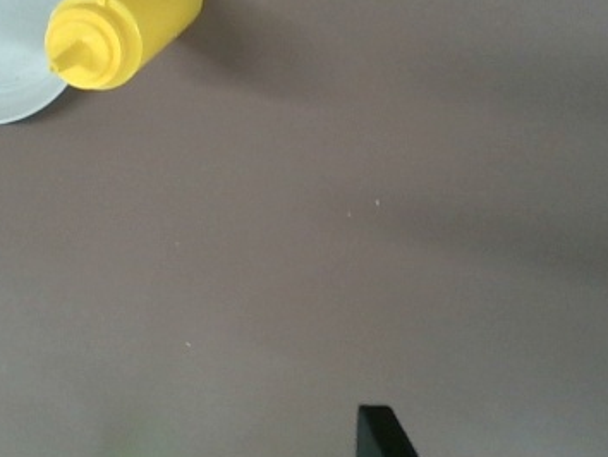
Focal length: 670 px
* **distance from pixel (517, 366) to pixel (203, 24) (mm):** 346
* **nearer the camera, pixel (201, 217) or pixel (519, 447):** pixel (201, 217)
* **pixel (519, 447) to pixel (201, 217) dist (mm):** 320
